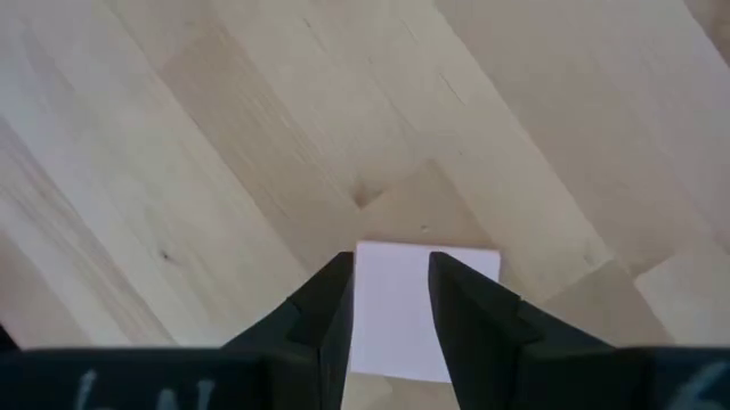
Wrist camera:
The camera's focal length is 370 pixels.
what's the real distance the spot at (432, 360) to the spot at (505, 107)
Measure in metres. ~0.144 m
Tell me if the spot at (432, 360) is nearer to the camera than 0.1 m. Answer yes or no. No
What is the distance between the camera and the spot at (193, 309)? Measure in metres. ~0.225 m
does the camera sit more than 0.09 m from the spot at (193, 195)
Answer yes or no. Yes
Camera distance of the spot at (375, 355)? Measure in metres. ~0.212 m
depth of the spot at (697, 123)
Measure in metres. ~0.179 m
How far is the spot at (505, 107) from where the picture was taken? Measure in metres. ~0.190 m
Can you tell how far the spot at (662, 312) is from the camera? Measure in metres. ~0.189 m
